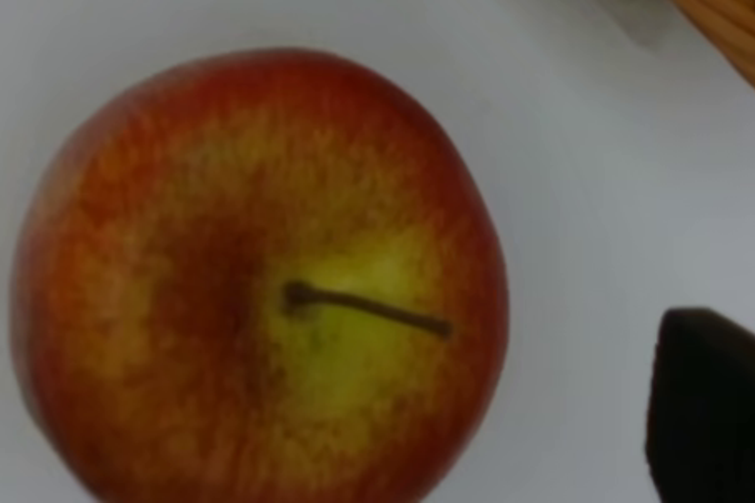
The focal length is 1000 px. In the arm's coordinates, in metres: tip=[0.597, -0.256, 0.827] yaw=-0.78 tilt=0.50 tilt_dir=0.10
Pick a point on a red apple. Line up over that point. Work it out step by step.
Red apple: at (254, 287)
Going straight down, the gripper lands at: (220, 334)
Offset right in the picture: about 0.006 m
Offset up in the picture: about 0.005 m
Picture right, in the arm's axes = (cos(yaw), sin(yaw)) = (cos(-0.78), sin(-0.78)) = (0.711, -0.703)
Picture up, in the arm's axes = (-sin(yaw), cos(yaw)) = (0.703, 0.711)
Move = offset right * picture right + offset up * picture up = 0.006 * (0.711, -0.703) + 0.005 * (0.703, 0.711) = (0.008, -0.001) m
New position = tip + move = (0.597, -0.256) + (0.008, -0.001) = (0.605, -0.257) m
Distance to move = sqrt(0.008^2 + (-0.001)^2) = 0.008 m
Lined up already (within 0.02 m)? 0.008 < 0.02, so yes
